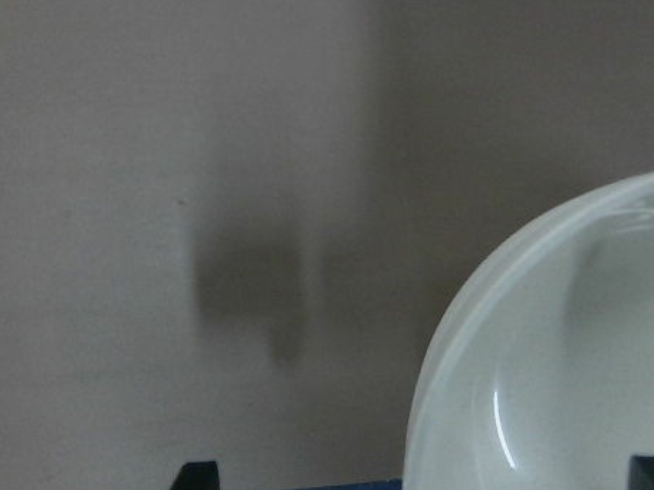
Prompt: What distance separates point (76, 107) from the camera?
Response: Roughly 0.194 m

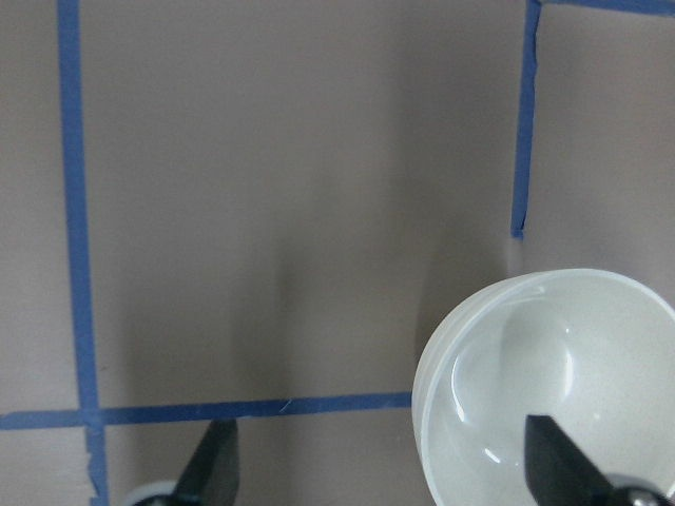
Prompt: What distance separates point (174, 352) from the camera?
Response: Roughly 0.265 m

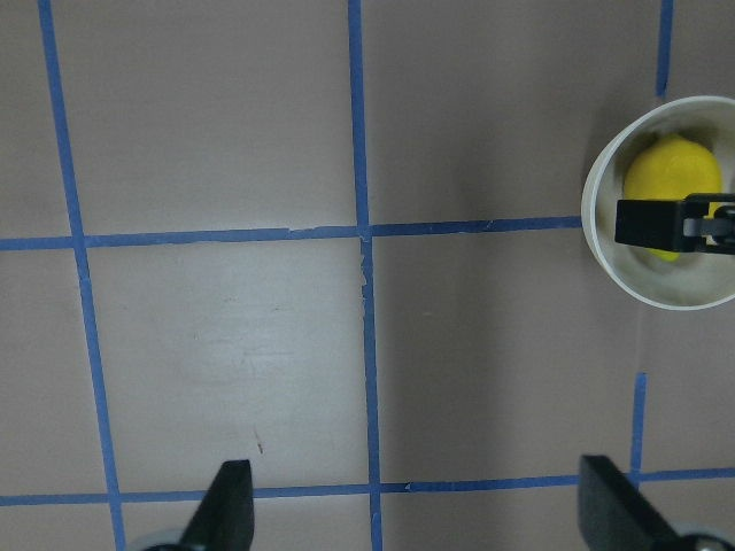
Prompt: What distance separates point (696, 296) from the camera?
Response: Roughly 0.399 m

